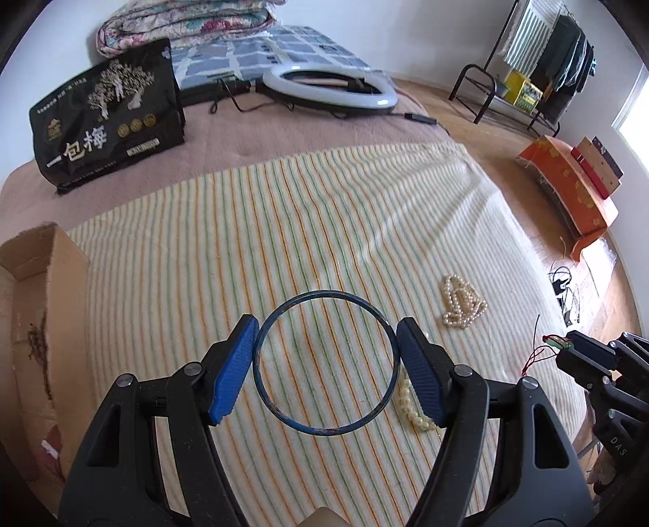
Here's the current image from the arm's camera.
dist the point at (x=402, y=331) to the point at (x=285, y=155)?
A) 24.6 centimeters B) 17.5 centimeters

A)

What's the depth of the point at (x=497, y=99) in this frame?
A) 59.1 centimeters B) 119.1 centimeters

B)

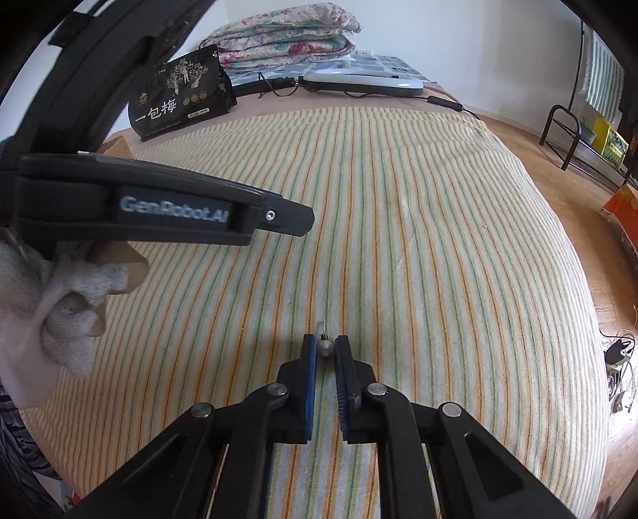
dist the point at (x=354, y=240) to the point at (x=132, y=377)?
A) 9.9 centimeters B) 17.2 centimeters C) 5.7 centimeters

B)

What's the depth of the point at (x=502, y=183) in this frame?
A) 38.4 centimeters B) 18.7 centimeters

B)

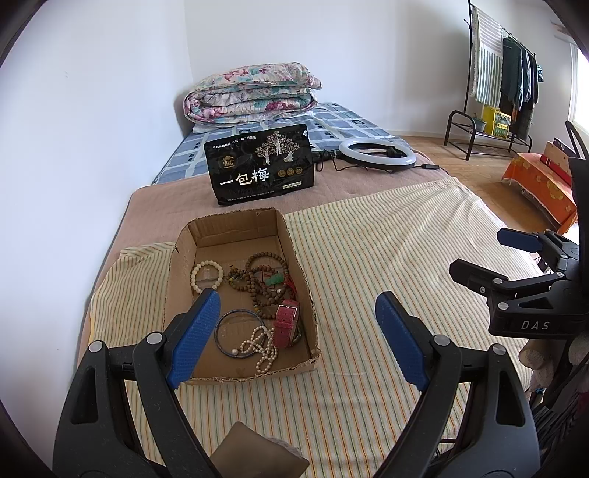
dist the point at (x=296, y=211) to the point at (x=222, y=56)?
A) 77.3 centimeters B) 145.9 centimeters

B)

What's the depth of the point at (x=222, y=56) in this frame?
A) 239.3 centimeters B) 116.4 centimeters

B)

